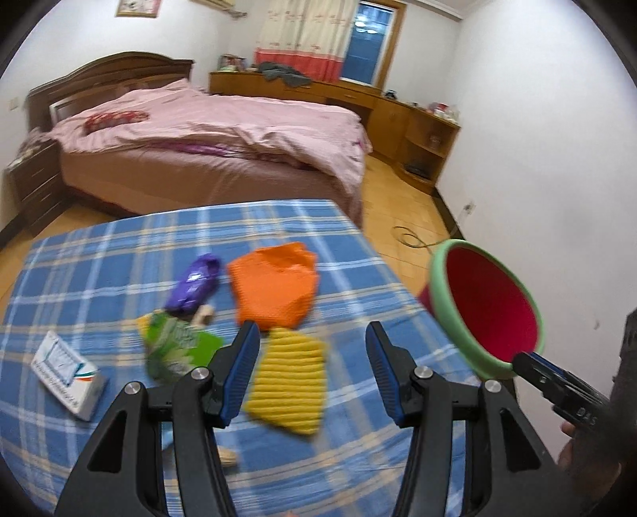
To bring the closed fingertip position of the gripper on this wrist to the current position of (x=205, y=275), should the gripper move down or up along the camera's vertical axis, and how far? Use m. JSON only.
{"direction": "up", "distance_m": 0.023}

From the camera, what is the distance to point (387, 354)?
0.08m

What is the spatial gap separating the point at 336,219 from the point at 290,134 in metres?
0.53

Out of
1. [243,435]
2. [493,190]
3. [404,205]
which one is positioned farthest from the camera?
[404,205]

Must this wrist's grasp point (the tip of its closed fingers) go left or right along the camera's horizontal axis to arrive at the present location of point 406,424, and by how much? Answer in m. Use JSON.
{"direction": "right", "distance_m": 0.028}

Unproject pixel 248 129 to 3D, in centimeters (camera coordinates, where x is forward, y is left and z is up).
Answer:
(81.2, 25.6, 51.2)

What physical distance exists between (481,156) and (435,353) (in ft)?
5.93

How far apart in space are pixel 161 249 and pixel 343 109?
2.12m

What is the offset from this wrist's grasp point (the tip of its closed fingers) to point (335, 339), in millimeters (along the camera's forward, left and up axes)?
(94, -19, -38)

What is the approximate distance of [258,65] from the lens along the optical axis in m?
2.46

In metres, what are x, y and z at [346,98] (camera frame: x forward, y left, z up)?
(2.479, -0.369, 1.994)

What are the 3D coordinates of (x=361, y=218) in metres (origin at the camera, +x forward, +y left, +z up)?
(0.852, -0.163, 0.159)

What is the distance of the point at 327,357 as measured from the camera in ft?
0.69

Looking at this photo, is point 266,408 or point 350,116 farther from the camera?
point 350,116

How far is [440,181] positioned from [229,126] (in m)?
2.03

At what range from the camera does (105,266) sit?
219mm

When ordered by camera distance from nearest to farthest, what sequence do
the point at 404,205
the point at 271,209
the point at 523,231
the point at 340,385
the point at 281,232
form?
the point at 340,385 → the point at 281,232 → the point at 271,209 → the point at 523,231 → the point at 404,205

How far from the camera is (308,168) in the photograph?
2.528 feet

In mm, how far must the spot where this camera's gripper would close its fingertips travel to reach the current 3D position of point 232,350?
55

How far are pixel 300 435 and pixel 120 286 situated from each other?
23.6 centimetres

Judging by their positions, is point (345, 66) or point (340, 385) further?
point (345, 66)

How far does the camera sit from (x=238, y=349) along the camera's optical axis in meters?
0.09

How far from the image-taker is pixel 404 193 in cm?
213.6

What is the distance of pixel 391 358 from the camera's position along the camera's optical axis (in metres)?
0.08

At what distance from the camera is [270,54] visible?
2.41 metres

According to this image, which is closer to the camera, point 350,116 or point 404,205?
point 350,116

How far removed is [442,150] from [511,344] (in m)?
2.35
